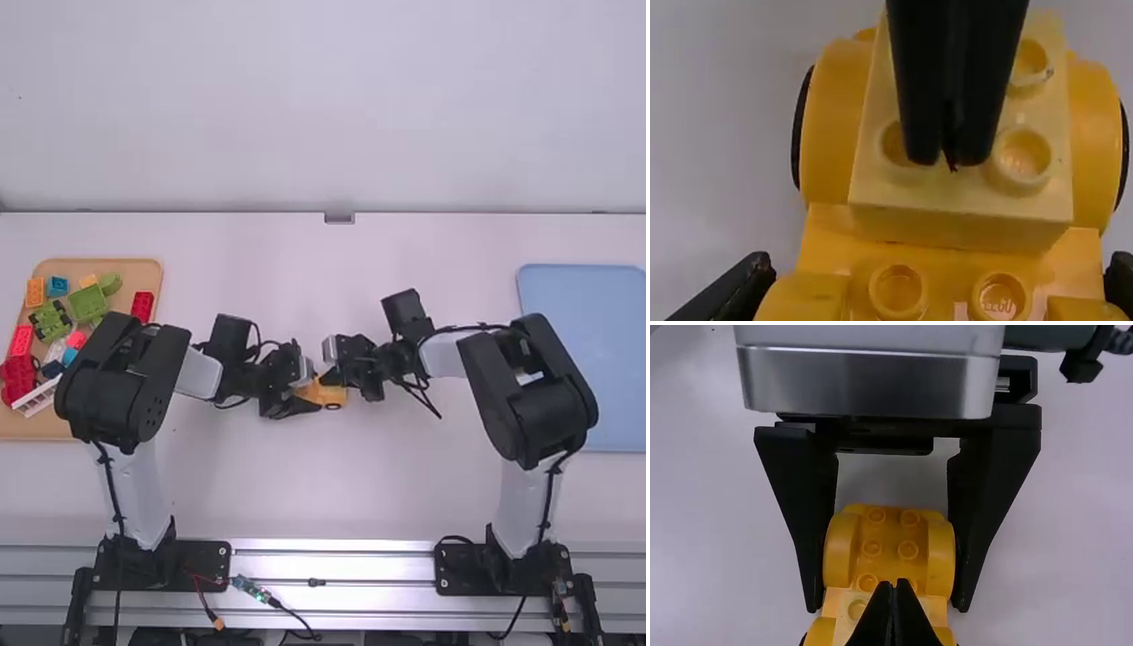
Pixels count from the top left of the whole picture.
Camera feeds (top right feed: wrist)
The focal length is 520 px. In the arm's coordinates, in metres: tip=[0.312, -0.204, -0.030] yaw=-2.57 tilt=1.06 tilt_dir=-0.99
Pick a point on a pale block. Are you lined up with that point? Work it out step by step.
Pale block: pixel (960, 229)
Where the gripper would land if lowered vertically: (931, 283)
Gap right in the picture ≈ 0.005 m
Gap up in the picture ≈ 0.002 m
Picture right, in the arm's axes = (cos(yaw), sin(yaw)) = (cos(-2.57), sin(-2.57)) = (-0.841, -0.541)
Picture up, in the arm's axes = (-sin(yaw), cos(yaw)) = (0.541, -0.841)
Move = gap right × picture right + gap up × picture up = 0.005 × (-0.841, -0.541) + 0.002 × (0.541, -0.841) = (-0.003, -0.004) m
Target = tip + move = (0.312, -0.204) + (-0.003, -0.004) = (0.309, -0.208) m
Distance to move = √((-0.003)² + (-0.004)²) = 0.005 m
Lined up (within 0.02 m)? 0.005 < 0.02, so yes
